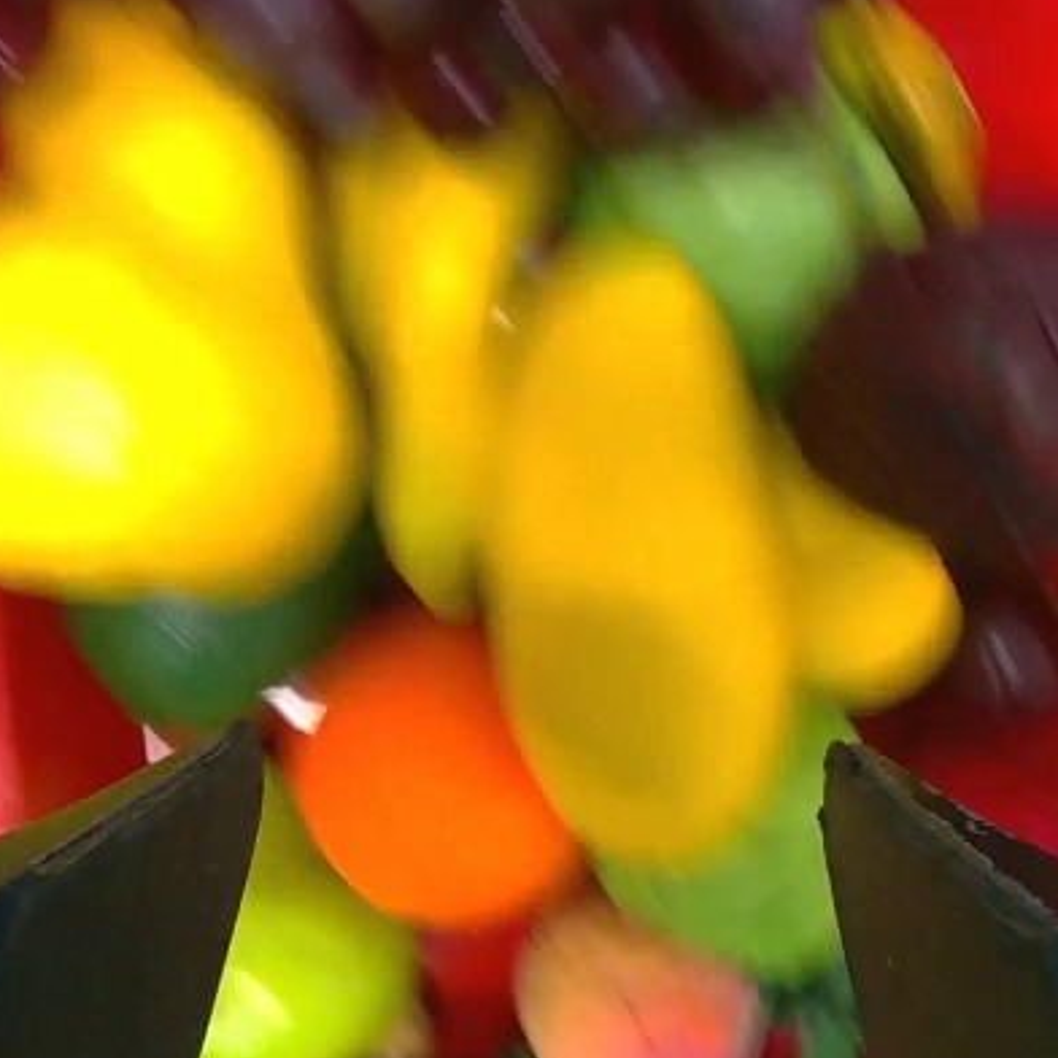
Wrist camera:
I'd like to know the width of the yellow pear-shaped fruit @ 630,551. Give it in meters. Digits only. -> 0.056
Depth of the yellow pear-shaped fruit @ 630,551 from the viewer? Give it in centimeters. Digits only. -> 18.8
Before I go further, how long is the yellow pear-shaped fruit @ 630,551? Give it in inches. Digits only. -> 4.6
